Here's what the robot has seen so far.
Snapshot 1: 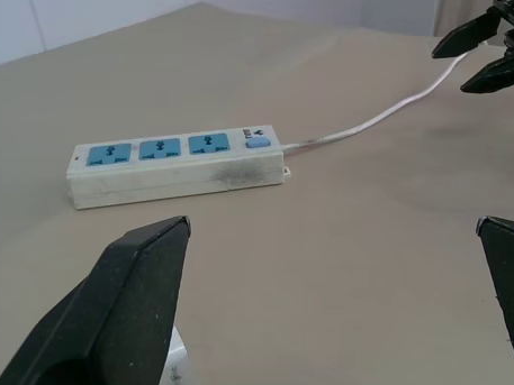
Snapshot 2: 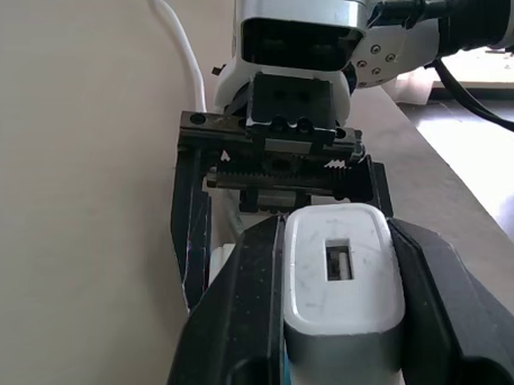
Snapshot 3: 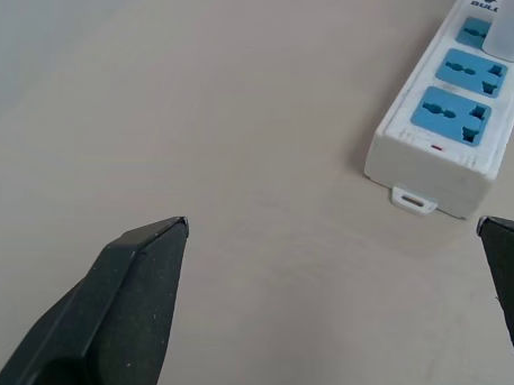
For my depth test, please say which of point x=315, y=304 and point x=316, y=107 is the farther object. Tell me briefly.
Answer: Point x=316, y=107, by depth.
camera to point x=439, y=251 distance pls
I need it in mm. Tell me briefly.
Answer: The depth is 193 millimeters.
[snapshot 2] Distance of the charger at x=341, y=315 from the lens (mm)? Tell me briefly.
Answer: I'd estimate 74 millimeters.
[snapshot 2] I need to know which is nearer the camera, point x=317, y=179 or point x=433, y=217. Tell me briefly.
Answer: point x=317, y=179
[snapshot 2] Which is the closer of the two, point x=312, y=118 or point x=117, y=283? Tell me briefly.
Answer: Point x=312, y=118, it seems.
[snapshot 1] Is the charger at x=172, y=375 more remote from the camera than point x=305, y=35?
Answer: No
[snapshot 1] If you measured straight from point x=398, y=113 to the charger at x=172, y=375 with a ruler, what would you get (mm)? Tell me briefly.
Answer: Best guess: 390 millimeters.
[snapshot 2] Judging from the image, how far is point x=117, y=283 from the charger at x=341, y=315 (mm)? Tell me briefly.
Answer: It comes to 152 millimeters.
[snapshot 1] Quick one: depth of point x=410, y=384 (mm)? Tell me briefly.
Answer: About 233 millimeters from the camera.
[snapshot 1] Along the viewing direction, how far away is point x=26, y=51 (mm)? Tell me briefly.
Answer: Roughly 732 millimeters.
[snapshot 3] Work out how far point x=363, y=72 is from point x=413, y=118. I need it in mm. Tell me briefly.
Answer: Estimated: 80 millimeters.
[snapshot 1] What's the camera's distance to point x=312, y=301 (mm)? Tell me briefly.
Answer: Close to 288 millimeters.
